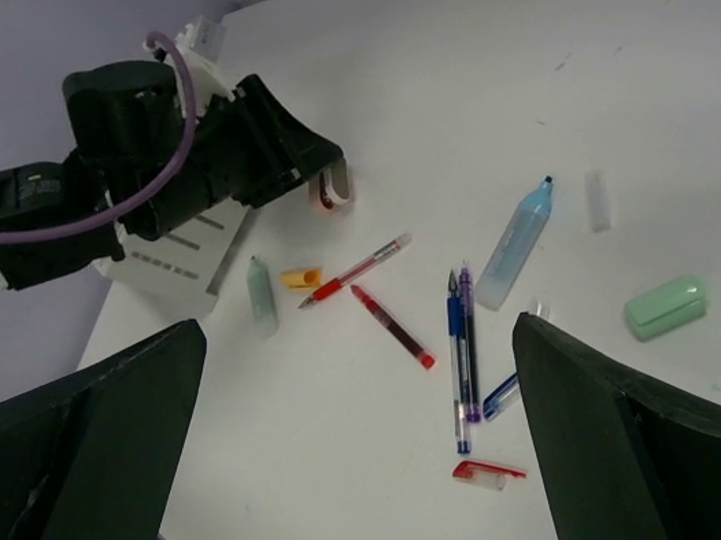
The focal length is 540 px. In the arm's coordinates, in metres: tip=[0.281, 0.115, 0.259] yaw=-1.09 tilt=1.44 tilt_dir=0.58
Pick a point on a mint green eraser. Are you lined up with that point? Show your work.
Mint green eraser: at (677, 302)
Spot straight below the gripper: (621, 452)
Error right in the picture ~ 0.053 m
Error up in the picture ~ 0.073 m
Picture right, in the arm's axes = (cos(yaw), sin(yaw)) = (cos(-1.09), sin(-1.09)) = (0.462, -0.887)
Picture up, in the arm's axes = (-sin(yaw), cos(yaw)) = (0.887, 0.462)
Move = error right * picture right + error up * picture up = 0.053 * (0.462, -0.887) + 0.073 * (0.887, 0.462) = (0.089, -0.013) m
New position = tip + move = (0.281, 0.115) + (0.089, -0.013) = (0.370, 0.102) m
Distance to move = sqrt(0.089**2 + (-0.013)**2) = 0.090 m
Lined up (within 0.02 m)? 0.090 >= 0.02, so no
